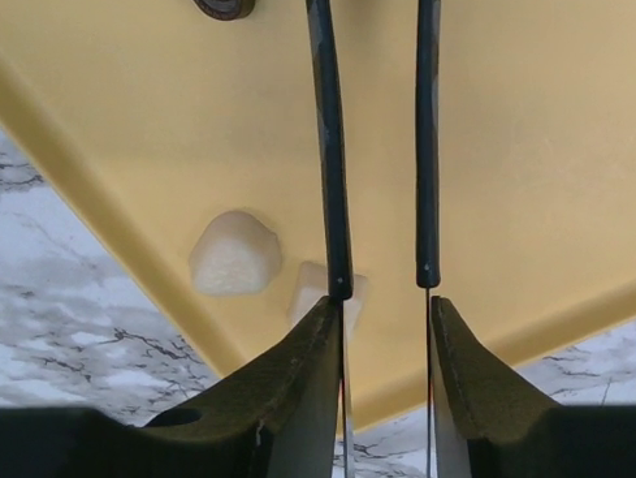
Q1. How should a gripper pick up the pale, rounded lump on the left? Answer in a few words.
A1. Grip its sides gently

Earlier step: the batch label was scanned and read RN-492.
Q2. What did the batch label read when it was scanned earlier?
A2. The batch label read RN-492.

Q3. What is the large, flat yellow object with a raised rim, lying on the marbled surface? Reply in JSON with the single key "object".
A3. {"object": "tray"}

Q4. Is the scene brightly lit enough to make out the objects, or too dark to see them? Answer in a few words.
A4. Bright enough to see

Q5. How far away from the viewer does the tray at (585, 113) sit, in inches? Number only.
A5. 7.1

